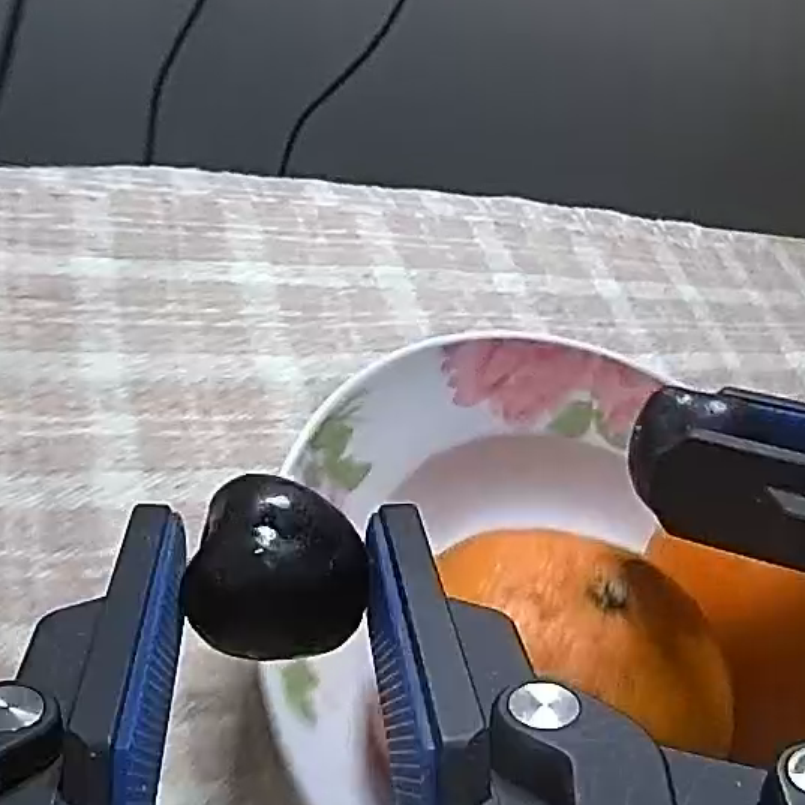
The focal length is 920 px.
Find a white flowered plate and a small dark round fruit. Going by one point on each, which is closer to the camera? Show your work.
White flowered plate: pixel (481, 433), depth ≈ 23.1 cm
Small dark round fruit: pixel (281, 568), depth ≈ 10.9 cm
Comparison: 10.9 < 23.1
Closer to the camera: small dark round fruit
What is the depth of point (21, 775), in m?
0.072
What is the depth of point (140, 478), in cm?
21.7
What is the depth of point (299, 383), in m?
0.255
